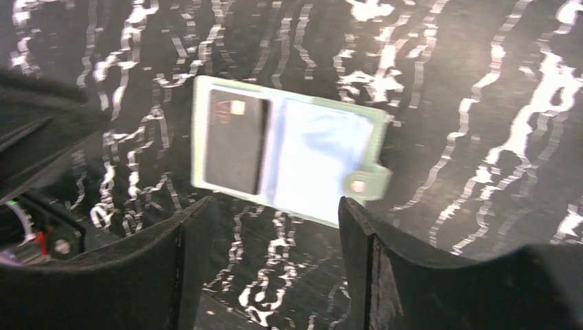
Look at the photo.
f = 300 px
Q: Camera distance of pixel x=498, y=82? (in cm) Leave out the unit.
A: 19.5
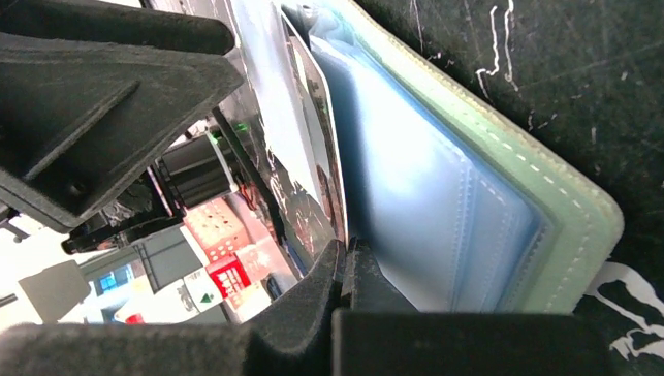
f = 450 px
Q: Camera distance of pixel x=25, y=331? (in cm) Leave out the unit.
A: 3.5
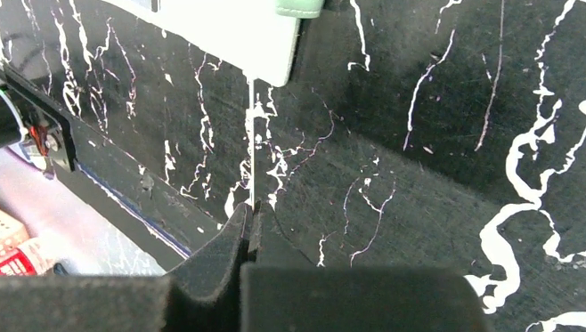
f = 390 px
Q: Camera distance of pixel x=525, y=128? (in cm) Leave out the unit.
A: 14.4
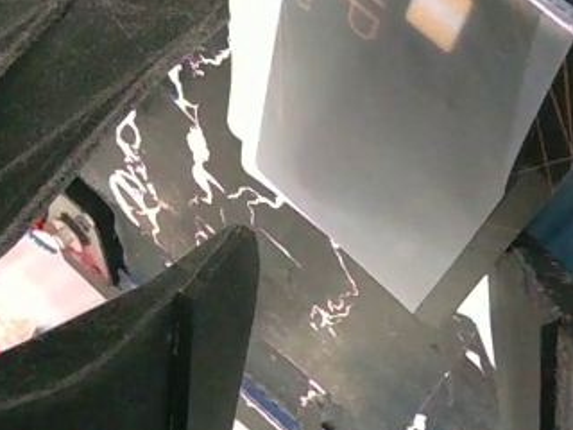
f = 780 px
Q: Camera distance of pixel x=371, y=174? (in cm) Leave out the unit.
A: 13.5
